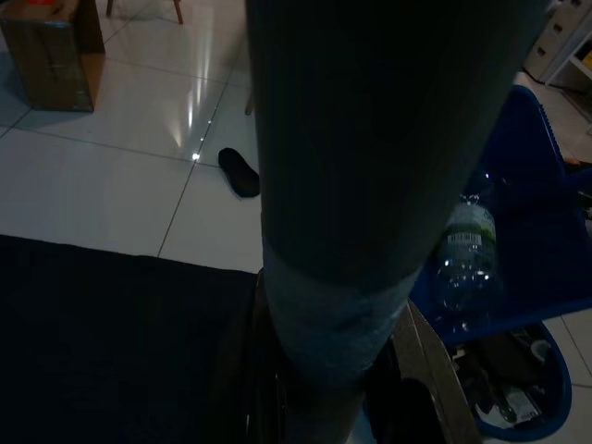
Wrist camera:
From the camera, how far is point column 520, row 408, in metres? 0.607m
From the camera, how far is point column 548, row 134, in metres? 0.405m
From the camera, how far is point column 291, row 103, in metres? 0.052m
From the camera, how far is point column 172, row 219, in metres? 1.029m
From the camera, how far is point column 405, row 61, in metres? 0.045m
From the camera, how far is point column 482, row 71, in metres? 0.047m
